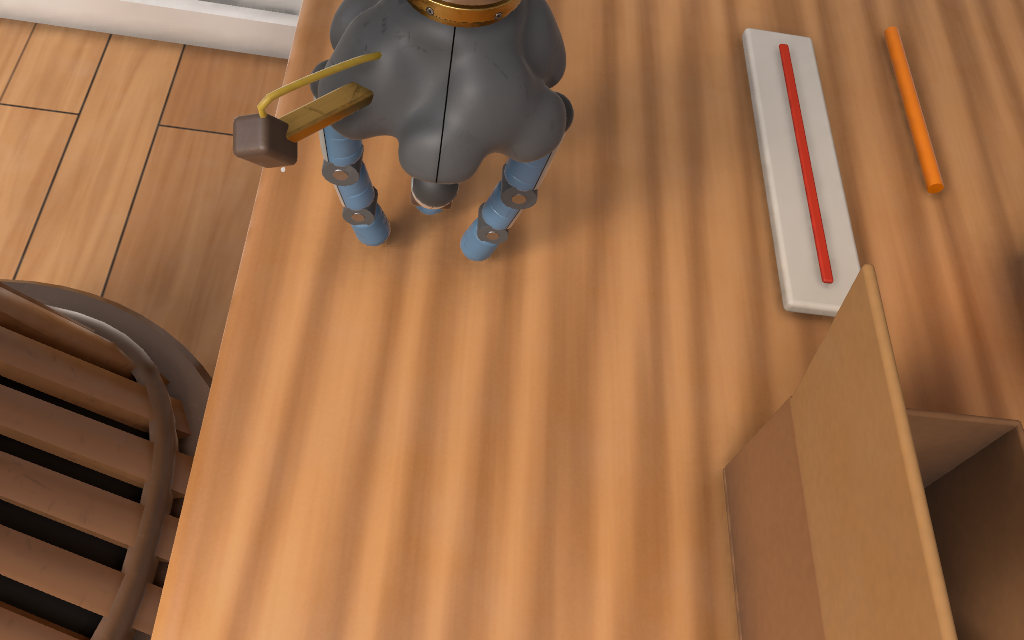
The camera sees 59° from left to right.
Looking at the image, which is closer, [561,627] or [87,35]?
[561,627]

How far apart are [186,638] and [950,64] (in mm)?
753

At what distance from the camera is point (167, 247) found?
4.698 ft

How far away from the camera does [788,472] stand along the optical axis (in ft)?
1.498

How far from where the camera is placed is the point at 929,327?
634 mm

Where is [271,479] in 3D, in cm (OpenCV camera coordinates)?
(-13.3, 8.8, 50.0)

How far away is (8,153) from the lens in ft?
4.846

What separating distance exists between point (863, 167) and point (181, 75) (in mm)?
1304

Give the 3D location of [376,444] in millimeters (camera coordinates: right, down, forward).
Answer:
(-78, 72, 521)

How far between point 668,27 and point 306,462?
48.0 centimetres

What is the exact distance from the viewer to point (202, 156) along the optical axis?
5.045 feet

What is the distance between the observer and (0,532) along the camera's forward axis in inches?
30.21

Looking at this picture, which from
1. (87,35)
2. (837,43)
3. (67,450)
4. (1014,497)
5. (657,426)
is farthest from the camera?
(87,35)

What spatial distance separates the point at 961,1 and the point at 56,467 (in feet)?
3.129

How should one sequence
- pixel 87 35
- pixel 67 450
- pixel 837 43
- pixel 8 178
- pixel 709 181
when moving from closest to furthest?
pixel 709 181 → pixel 837 43 → pixel 67 450 → pixel 8 178 → pixel 87 35

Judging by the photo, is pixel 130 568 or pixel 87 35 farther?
pixel 87 35

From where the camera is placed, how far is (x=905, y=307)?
64.0cm

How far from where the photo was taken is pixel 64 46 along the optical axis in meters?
1.617

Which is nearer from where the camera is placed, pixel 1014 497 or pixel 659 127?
pixel 1014 497

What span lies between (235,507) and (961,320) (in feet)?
1.652

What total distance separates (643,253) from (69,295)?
73.9 cm

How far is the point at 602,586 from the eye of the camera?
1.636ft

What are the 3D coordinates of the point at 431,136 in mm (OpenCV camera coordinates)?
(-37, -84, 413)
